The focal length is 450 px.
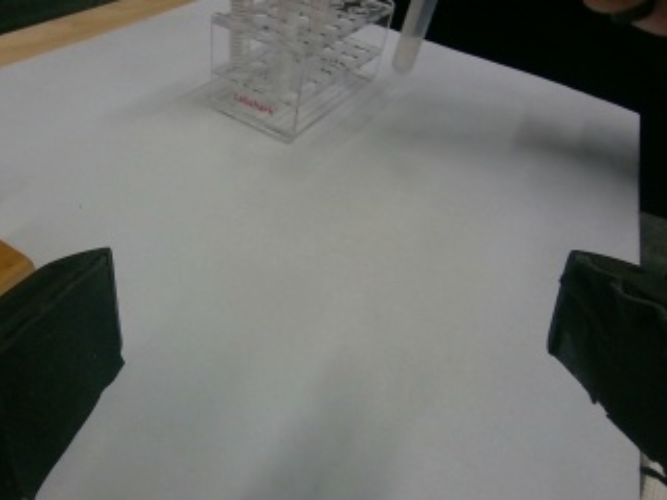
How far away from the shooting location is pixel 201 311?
0.745 feet

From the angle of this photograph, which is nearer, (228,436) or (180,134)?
(228,436)

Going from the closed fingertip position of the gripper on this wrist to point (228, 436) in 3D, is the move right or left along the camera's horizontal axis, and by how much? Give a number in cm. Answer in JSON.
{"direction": "left", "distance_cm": 4.4}

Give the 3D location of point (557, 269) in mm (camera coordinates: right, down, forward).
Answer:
(143, 13, 305)

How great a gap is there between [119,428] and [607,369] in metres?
0.18

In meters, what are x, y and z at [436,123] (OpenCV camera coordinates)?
(0.091, -0.113, 0.416)

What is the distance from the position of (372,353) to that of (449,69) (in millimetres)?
386

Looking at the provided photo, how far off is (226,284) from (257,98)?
0.17m

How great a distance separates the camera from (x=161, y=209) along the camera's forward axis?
273 millimetres

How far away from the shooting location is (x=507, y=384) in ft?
0.77

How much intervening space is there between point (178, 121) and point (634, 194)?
0.37 m

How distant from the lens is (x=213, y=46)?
44.6 centimetres

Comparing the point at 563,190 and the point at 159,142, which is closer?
the point at 159,142

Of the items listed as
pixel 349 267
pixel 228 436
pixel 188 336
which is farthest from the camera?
pixel 349 267

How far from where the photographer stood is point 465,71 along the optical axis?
0.51 metres

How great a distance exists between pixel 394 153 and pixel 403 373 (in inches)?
7.81

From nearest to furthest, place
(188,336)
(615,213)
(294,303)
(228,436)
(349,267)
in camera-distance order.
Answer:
(228,436) → (188,336) → (294,303) → (349,267) → (615,213)

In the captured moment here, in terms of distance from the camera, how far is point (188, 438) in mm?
183

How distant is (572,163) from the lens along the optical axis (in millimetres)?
407

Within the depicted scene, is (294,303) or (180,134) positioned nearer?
(294,303)

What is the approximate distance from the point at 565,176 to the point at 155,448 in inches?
14.44

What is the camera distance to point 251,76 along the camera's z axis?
13.50 inches

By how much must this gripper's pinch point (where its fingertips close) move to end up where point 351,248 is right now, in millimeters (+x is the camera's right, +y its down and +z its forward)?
(11, -8, 168)

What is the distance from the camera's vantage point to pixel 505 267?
0.30 meters

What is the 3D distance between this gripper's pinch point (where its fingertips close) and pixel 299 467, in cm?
10.9

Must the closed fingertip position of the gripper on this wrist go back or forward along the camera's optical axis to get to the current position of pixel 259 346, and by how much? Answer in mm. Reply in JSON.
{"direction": "forward", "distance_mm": 106}

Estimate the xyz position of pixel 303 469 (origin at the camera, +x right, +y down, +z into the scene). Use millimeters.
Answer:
(-13, 90, 185)
